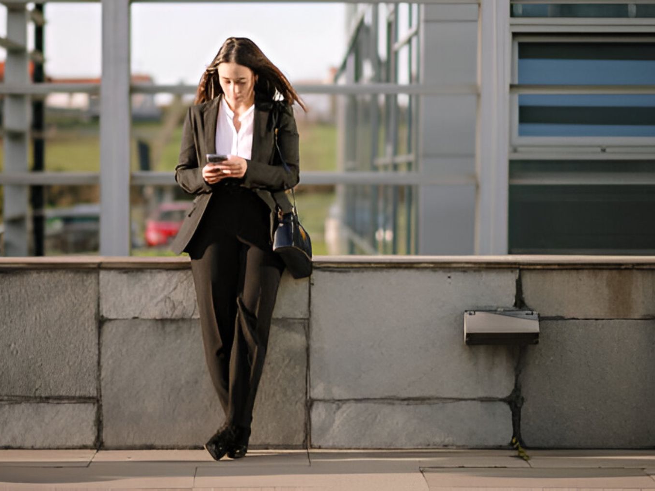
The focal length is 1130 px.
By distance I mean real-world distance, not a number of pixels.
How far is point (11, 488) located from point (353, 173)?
2.41 metres

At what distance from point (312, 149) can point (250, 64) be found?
209 ft

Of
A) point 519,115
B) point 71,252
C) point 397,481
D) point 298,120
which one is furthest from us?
point 298,120

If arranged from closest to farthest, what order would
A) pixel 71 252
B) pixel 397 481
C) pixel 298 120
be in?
pixel 397 481, pixel 71 252, pixel 298 120

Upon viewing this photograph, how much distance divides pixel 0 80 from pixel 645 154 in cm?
1364

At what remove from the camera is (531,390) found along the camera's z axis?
589 cm

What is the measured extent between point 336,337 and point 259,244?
68 cm

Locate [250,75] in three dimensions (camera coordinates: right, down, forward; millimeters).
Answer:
(-374, -829, 5501)

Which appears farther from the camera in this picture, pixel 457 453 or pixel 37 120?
pixel 37 120

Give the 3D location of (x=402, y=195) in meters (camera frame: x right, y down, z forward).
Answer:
(0.85, -0.57, 12.78)

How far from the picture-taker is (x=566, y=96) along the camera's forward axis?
21.1 feet

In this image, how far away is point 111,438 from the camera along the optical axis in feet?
19.1

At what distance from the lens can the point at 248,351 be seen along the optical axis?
554cm

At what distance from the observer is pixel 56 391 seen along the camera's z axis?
229 inches

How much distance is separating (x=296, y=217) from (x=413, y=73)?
20.8 feet

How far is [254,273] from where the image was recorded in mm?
5532

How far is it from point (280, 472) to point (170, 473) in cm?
53

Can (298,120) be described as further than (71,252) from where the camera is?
Yes

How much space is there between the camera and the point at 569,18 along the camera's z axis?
6356mm

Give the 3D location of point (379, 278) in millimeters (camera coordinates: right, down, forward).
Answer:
(269, 173, 5835)

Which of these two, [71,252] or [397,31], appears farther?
[71,252]

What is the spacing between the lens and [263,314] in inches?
219

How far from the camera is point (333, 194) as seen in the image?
67.2 metres
